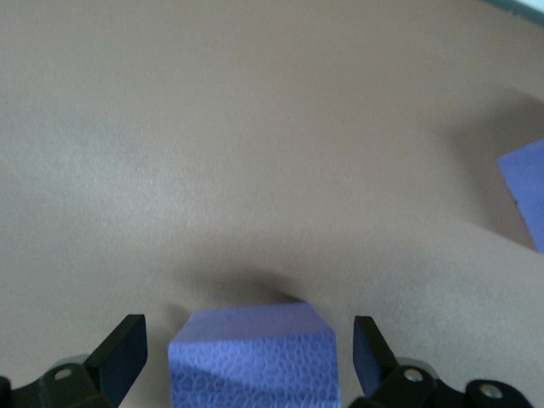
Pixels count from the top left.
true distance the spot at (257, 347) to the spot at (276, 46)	15.9 centimetres
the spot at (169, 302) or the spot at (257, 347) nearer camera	The spot at (257, 347)
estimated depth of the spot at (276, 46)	19.9 centimetres
